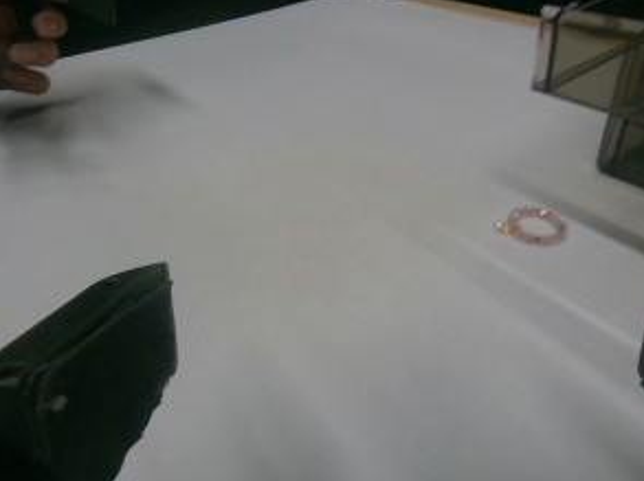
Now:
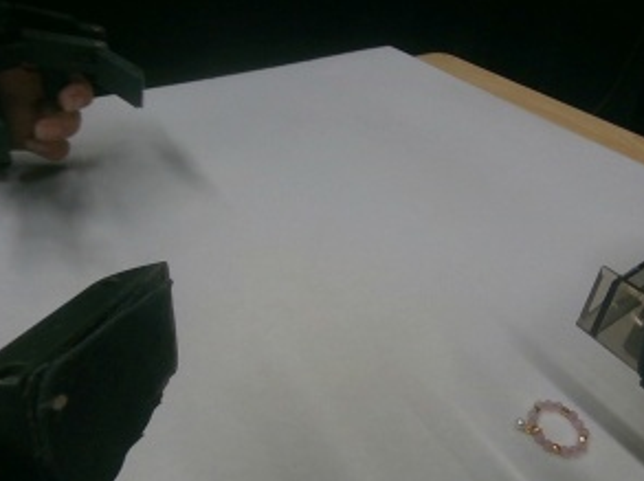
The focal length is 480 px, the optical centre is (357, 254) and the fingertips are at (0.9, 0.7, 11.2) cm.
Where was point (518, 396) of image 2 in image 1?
[497, 209]
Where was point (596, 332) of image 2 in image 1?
[552, 87]
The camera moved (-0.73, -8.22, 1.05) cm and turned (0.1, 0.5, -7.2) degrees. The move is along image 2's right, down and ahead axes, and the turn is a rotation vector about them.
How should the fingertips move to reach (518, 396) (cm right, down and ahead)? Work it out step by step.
In image 1: (497, 209)
Lens distortion: small
Corrected for the turn = (497, 209) rotated by (-0.1, -0.5, 7.2) degrees = (497, 228)
Disparity in y = 228 − 396 = -168 px
Pixels from centre = 228 − 254 = -26 px
Depth = (focal length × move down − pixels from centre × move ahead) ÷ disparity = (480 × (-8.22) − (-26) × 1.05) ÷ (-168) = (-3945.6 − (-27.3)) ÷ (-168) = -3918.3 ÷ (-168) = 23.3 cm
Right of the camera = (x − centre x) × depth ÷ focal length = (518 − 357) × 23.3 ÷ 480 = 7.8 cm
Down from the camera = (y − centre y) × depth ÷ focal length = (396 − 254) × 23.3 ÷ 480 = 6.9 cm
From the fingertips = (right, down, depth) − fingertips = (7.8, 6.9, 23.3) − (0.9, 0.7, 11.2) = (6.9, 6.2, 12.1) cm
Is that point where the fingertips would close? no
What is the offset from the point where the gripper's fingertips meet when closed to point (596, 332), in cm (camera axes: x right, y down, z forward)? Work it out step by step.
In image 1: (552, 87)
Lens distortion: small
Corrected for the turn = (552, 87) rotated by (-0.1, -0.5, 7.2) degrees = (566, 114)
Disparity in y = 114 − 332 = -218 px
Pixels from centre = 114 − 254 = -140 px
Depth = (focal length × move down − pixels from centre × move ahead) ÷ disparity = (480 × (-8.22) − (-140) × 1.05) ÷ (-218) = (-3945.6 − (-147)) ÷ (-218) = -3798.6 ÷ (-218) = 17.4 cm
Right of the camera = (x − centre x) × depth ÷ focal length = (596 − 357) × 17.4 ÷ 480 = 8.7 cm
Down from the camera = (y − centre y) × depth ÷ focal length = (332 − 254) × 17.4 ÷ 480 = 2.8 cm
From the fingertips = (right, down, depth) − fingertips = (8.7, 2.8, 17.4) − (0.9, 0.7, 11.2) = (7.8, 2.1, 6.2) cm
Is that point where the fingertips would close? no
